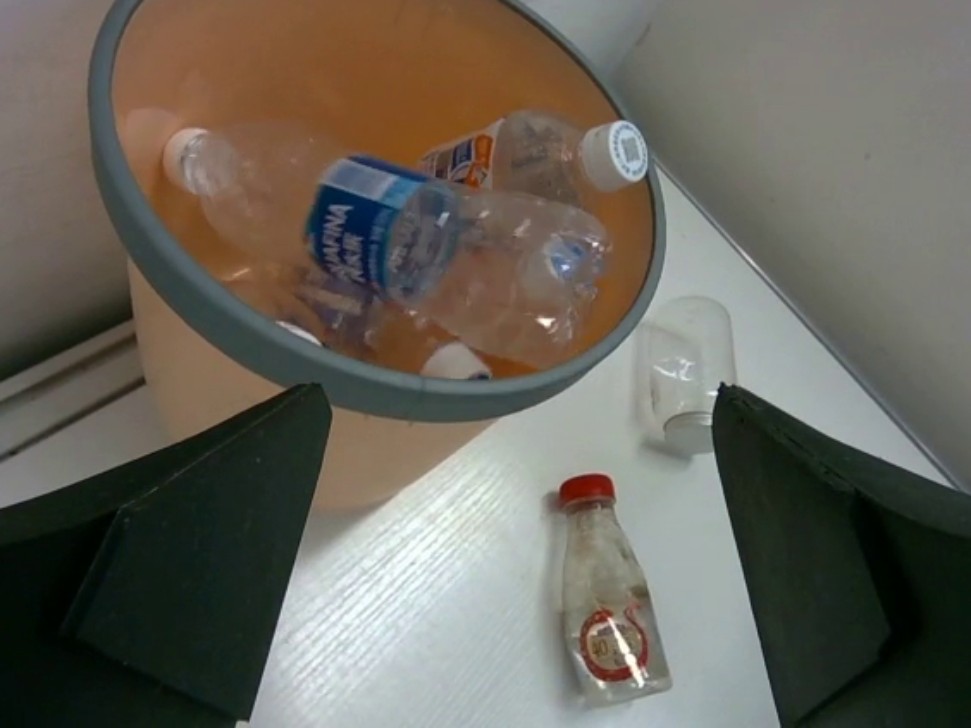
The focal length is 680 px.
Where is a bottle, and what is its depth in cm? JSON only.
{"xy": [612, 634], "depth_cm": 42.7}
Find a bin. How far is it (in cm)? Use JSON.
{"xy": [352, 35], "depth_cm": 35.0}
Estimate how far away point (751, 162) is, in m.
0.78
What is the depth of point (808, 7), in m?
0.67
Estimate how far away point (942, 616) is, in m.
0.06
